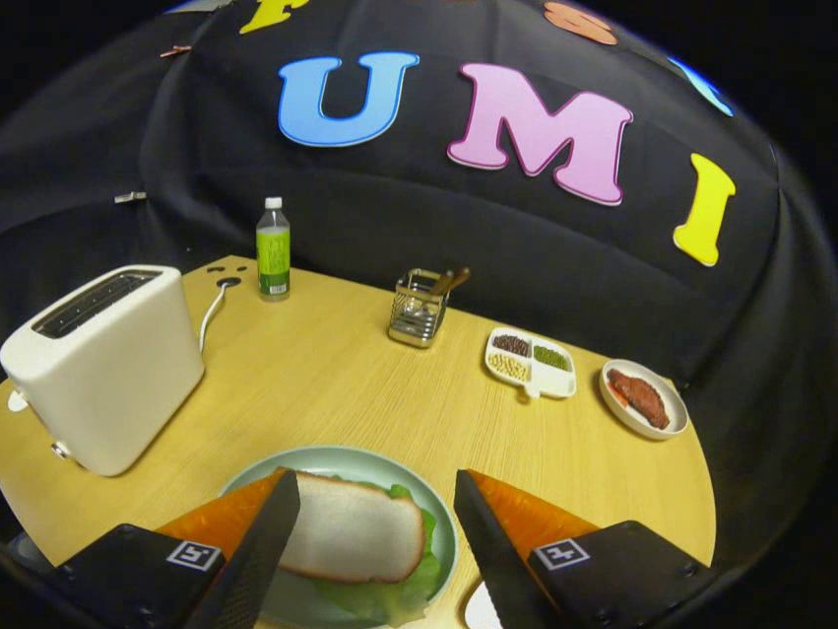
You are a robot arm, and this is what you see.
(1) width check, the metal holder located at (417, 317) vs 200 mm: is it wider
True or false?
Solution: False
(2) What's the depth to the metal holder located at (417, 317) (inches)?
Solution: Somewhere near 19.7 in.
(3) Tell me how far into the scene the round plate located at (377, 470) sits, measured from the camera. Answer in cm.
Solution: Close to 28.0 cm.
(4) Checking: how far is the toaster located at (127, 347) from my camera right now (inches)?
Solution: The toaster located at (127, 347) sits about 8.6 in away.
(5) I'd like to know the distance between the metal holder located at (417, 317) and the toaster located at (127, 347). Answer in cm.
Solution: My estimate is 39.9 cm.
